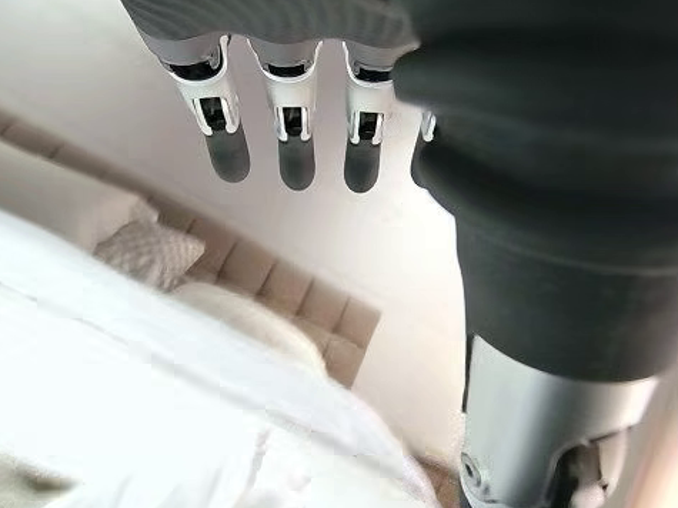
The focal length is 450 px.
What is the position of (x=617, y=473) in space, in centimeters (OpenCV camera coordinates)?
(4.2, 3.3, 6.7)

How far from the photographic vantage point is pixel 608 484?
0.221 ft

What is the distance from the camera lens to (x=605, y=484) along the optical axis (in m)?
0.068

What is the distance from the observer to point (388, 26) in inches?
2.85

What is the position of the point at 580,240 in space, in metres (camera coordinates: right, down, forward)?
(0.026, -0.001, 0.050)

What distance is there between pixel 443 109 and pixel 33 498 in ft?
1.051

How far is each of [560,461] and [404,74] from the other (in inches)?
2.39

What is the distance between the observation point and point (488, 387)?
0.228 feet

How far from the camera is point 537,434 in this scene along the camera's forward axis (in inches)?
2.59

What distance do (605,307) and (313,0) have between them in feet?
0.192

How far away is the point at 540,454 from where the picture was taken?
0.220ft

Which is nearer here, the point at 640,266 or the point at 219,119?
the point at 640,266

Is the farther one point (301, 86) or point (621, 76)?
point (301, 86)

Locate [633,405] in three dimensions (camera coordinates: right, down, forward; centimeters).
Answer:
(4.0, 2.1, 6.2)

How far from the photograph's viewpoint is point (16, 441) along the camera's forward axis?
0.964ft

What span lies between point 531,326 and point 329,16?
0.184ft

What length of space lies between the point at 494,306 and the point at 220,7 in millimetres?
65

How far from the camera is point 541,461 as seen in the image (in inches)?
2.66

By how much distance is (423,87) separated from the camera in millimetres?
59
